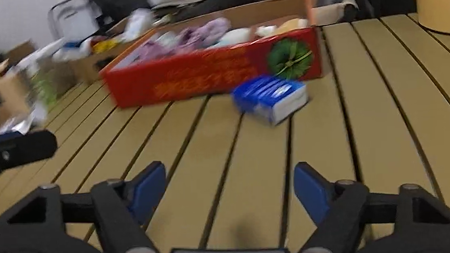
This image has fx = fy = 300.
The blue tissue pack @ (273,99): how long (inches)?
3
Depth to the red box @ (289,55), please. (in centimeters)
36
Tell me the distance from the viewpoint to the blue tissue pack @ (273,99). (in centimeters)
31
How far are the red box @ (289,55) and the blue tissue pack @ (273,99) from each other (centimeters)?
8
